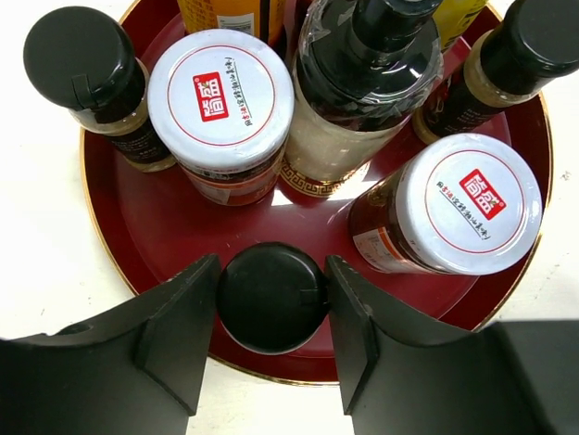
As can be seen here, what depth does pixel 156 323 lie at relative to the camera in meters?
0.080

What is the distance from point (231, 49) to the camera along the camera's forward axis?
153 mm

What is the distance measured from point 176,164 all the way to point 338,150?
0.114 metres

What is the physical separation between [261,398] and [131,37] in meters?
0.248

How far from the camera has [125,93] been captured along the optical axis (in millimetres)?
145

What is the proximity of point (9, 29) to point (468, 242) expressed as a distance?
0.317 m

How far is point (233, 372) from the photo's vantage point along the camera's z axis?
0.747 ft

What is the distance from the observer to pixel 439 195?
6.01 inches

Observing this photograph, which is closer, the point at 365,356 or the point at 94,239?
the point at 365,356

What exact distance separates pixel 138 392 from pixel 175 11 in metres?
0.258

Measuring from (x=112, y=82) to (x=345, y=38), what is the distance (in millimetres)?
90

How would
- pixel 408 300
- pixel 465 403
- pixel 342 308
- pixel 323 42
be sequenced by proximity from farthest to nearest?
pixel 408 300 > pixel 323 42 > pixel 342 308 > pixel 465 403

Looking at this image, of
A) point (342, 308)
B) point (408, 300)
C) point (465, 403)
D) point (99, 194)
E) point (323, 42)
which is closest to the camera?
point (465, 403)

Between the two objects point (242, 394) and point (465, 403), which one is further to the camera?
point (242, 394)

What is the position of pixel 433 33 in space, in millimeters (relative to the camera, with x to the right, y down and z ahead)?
(57, -73, 144)

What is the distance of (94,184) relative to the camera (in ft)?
0.706

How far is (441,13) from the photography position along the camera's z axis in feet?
0.683

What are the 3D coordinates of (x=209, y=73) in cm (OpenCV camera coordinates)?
(-3.3, -6.0, 15.1)

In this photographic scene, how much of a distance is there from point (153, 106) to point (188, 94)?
15 millimetres

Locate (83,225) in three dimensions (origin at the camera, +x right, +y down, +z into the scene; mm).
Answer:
(-135, 5, 232)

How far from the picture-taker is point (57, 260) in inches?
8.96

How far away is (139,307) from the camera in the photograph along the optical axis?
0.290 ft

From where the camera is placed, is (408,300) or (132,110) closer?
(132,110)
